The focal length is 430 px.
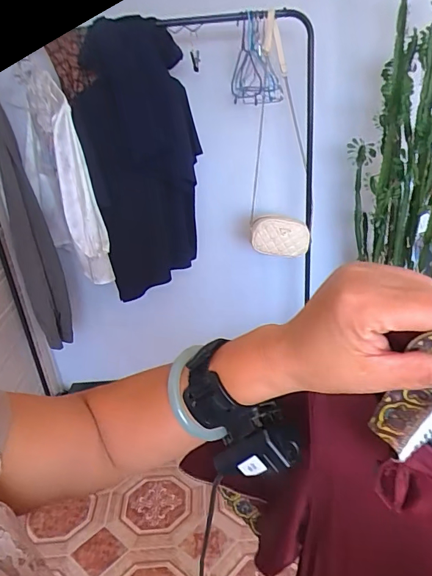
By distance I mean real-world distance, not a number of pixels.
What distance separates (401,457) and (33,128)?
1.450 m

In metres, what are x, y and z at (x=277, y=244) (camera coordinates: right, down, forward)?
(0.197, -0.138, 1.371)

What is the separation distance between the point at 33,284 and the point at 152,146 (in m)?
0.631

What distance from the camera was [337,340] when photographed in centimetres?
22.6

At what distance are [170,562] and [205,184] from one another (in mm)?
1262

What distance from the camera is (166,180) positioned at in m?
1.383

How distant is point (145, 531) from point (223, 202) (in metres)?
1.169

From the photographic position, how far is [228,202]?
1566 millimetres

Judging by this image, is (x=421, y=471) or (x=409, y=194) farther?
(x=409, y=194)

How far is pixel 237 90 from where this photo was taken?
1334 mm

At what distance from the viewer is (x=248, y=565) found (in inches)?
50.93

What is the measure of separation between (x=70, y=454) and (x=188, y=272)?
1398mm

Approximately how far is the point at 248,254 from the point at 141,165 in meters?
0.504

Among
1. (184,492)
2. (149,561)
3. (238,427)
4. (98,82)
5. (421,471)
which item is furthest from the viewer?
(184,492)

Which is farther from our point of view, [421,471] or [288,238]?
[288,238]

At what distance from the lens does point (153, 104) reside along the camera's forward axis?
4.062 ft

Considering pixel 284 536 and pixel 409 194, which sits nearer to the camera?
pixel 284 536

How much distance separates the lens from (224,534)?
4.545 ft

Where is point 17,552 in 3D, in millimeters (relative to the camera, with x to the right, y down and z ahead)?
(-106, 141, 228)

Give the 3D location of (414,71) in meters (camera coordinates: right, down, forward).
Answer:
(0.515, -0.562, 1.108)

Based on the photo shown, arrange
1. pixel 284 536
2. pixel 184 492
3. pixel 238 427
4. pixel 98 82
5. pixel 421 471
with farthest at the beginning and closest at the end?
pixel 184 492
pixel 98 82
pixel 284 536
pixel 238 427
pixel 421 471

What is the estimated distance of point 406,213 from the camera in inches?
48.50

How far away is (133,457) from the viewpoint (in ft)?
1.099
